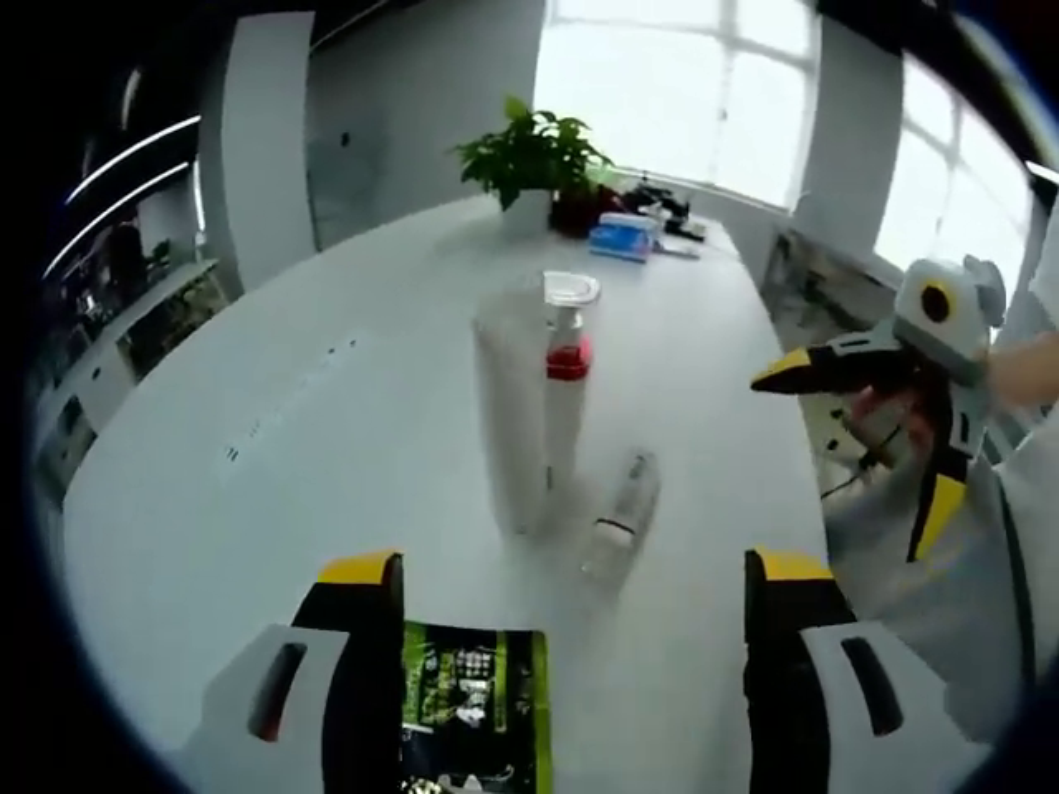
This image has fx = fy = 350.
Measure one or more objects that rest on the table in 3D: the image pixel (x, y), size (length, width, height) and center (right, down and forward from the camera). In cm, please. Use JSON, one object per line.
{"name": "white cylinder", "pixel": [510, 330], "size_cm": [3.6, 1.7, 18.3], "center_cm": [-0.4, 3.9, 17.7]}
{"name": "clear plastic tube", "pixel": [618, 531], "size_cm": [9.3, 3.5, 3.1], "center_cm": [7.0, 8.7, 23.8]}

